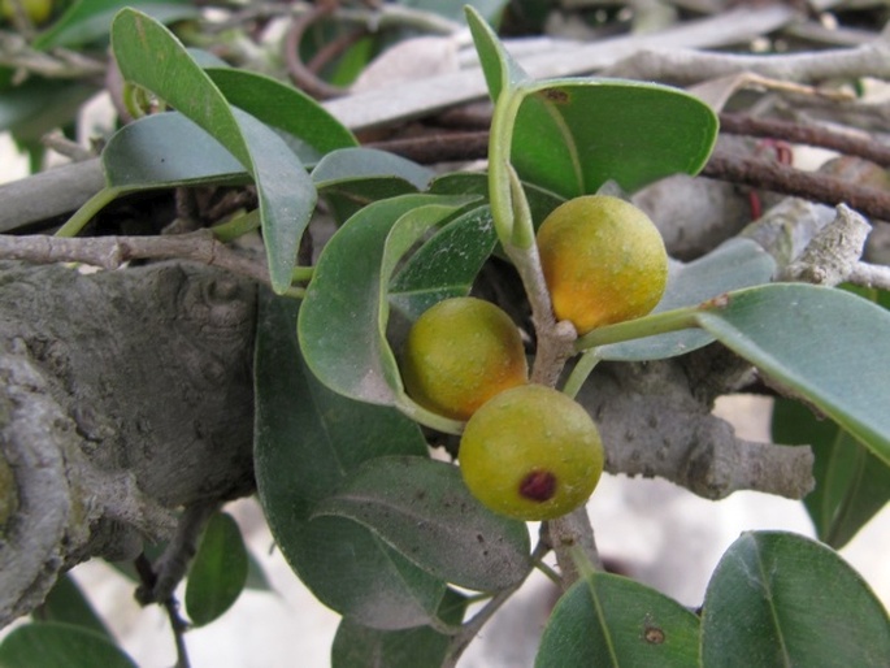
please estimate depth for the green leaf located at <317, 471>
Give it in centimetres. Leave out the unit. 19.4
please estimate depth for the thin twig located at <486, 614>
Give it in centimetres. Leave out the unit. 19.8
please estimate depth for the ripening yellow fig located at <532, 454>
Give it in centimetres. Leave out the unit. 15.1
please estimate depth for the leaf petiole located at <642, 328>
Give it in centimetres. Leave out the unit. 15.7
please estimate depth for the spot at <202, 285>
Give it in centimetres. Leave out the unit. 19.2
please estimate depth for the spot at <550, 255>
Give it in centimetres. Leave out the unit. 16.3
